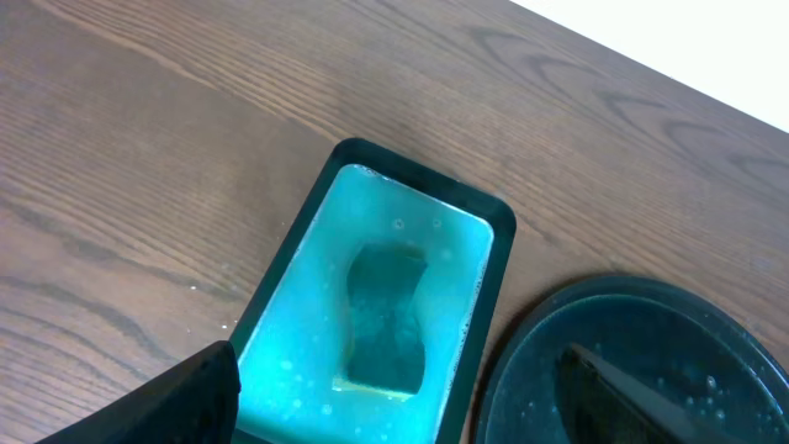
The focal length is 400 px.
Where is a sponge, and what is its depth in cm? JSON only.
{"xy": [385, 317], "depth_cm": 33.0}
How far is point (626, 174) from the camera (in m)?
0.487
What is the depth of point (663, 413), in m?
0.062
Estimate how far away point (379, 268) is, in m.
0.344
